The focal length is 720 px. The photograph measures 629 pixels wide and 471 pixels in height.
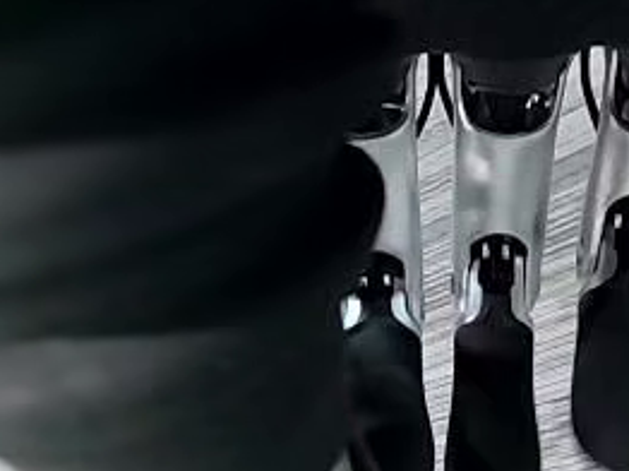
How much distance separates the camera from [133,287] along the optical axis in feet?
0.175

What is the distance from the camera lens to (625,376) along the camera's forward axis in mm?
111

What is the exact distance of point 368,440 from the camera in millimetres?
94

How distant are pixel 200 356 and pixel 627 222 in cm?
9.9

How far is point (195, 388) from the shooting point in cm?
5.8

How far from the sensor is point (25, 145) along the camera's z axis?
0.048 m

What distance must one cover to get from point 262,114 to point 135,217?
0.036 ft

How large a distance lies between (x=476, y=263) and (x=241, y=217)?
0.289 feet

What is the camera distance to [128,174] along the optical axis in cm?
5.0

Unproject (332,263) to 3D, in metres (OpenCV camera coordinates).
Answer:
(0.002, 0.002, 0.061)

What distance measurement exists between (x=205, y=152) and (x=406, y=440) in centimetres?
5.9

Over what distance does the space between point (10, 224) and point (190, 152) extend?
0.039 ft

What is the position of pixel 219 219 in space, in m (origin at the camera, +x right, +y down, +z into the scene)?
(-0.006, -0.001, 0.054)

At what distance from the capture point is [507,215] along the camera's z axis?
0.133m

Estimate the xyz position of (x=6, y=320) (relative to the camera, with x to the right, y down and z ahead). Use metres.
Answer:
(-0.021, 0.006, 0.054)

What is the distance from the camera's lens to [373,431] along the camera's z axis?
0.306ft

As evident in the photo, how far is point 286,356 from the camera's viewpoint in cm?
6.1
